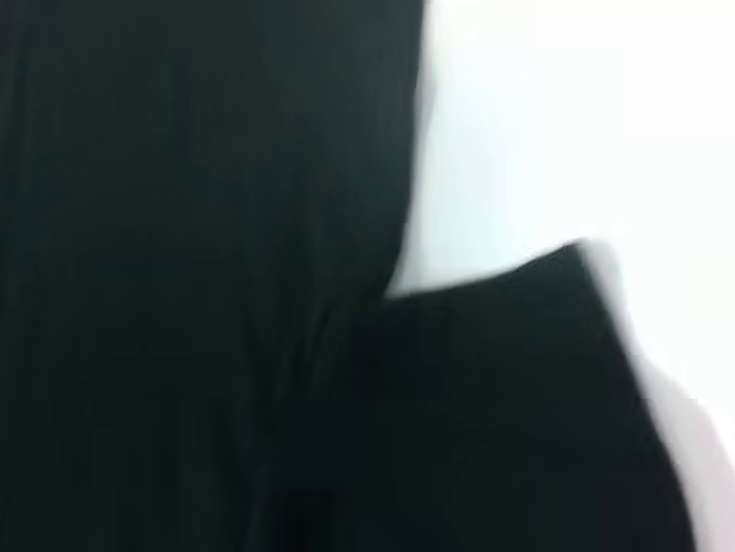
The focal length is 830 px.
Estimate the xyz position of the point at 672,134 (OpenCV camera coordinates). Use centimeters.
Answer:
(9.5, -4.4, 25.9)

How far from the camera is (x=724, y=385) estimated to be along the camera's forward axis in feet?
0.724

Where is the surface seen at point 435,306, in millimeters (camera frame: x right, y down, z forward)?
(22, 10, 271)

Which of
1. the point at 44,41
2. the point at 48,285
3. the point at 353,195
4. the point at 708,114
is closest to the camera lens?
the point at 708,114

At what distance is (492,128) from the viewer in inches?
11.51

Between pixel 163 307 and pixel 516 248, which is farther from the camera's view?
pixel 163 307

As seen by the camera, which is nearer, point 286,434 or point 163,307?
point 286,434

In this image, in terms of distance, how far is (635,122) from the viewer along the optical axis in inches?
10.52

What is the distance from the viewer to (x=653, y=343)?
234 mm

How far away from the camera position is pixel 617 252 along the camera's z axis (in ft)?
0.822

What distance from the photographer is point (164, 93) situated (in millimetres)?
380

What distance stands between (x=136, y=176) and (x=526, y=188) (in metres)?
0.178

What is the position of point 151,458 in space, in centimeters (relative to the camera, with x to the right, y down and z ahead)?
(-7.7, 6.5, 29.4)

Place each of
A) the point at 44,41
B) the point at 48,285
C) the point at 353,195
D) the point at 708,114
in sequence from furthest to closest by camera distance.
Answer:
the point at 44,41 → the point at 48,285 → the point at 353,195 → the point at 708,114

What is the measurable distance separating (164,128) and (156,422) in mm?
138

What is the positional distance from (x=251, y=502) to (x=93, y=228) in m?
0.155

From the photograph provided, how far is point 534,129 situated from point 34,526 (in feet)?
0.751

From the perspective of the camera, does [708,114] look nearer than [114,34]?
Yes

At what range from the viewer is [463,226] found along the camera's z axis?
0.919ft

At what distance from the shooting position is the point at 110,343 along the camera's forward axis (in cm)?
32.8

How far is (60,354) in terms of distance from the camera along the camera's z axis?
338mm

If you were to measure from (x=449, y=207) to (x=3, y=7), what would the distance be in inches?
12.99

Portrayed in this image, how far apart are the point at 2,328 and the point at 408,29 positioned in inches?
8.37
